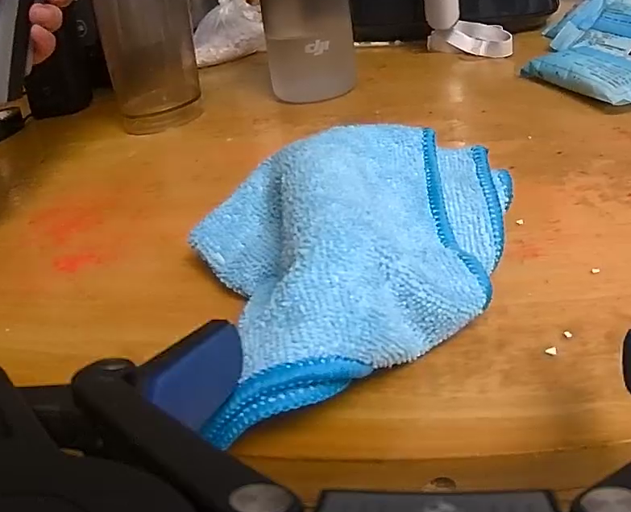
Tell me how far into the scene the surface at (356, 262) sits, measured from the camera. (Unit: cm) No need to be exact. Answer: 18 cm
What's the distance from my viewpoint to the surface at (418, 448)? (Unit: cm) No need to be exact. Answer: 18 cm
nearer the camera? the surface at (494, 419) or the surface at (214, 247) Answer: the surface at (494, 419)
Judge whether the surface at (330, 435) lies more than 40 cm away from the camera. Answer: no
In this picture, how far from the camera is the surface at (67, 296)? (Unit: cm) No need to be exact. Answer: 29 cm
How far does the surface at (456, 232) lie from the point of view of this shot? (Unit: cm) No need to be exact. Answer: 24 cm
